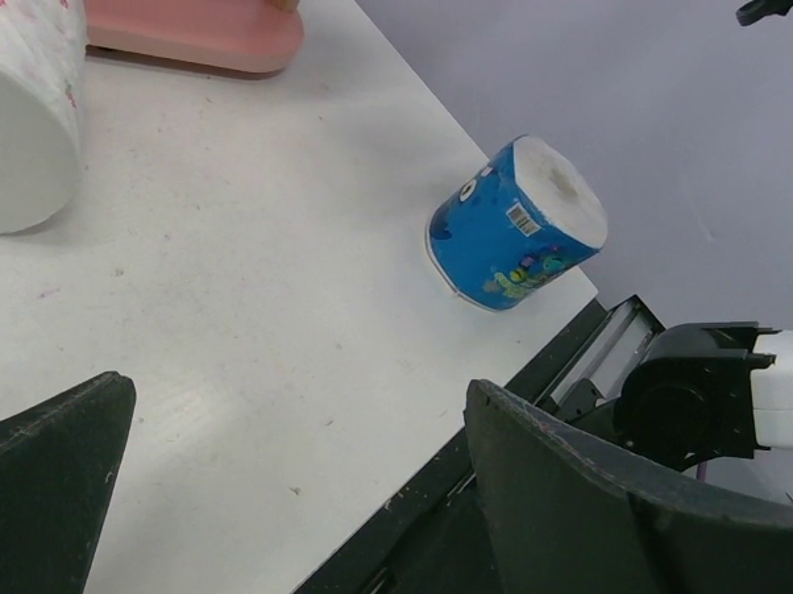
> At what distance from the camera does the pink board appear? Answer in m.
0.452
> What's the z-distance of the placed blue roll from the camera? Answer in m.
0.419
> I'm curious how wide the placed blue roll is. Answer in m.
0.137
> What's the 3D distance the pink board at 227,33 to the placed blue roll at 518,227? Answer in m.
0.274
